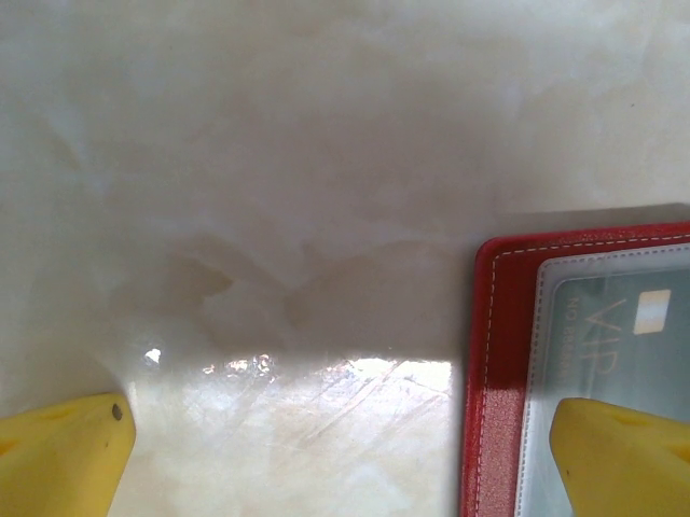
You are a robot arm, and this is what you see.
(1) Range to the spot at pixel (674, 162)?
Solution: 10.0 cm
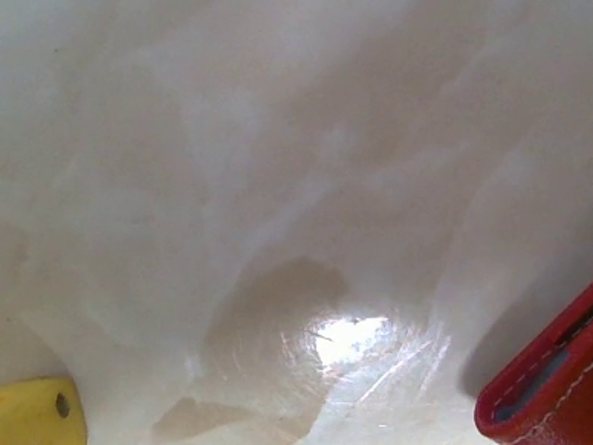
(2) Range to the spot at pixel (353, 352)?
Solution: 9.7 cm
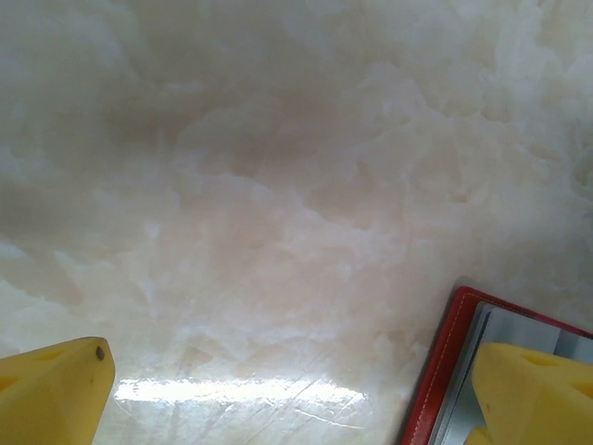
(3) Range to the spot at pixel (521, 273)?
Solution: 20.2 cm
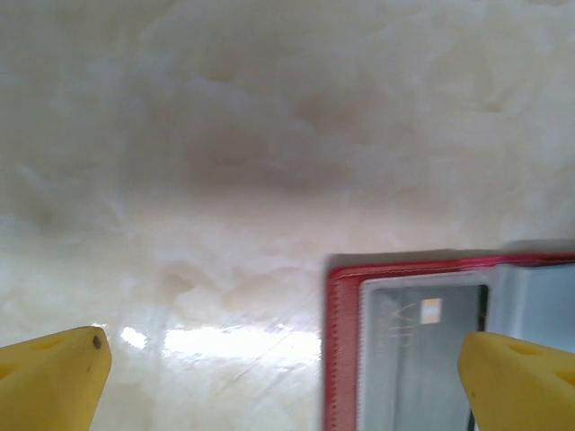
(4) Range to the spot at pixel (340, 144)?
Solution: 13.7 cm
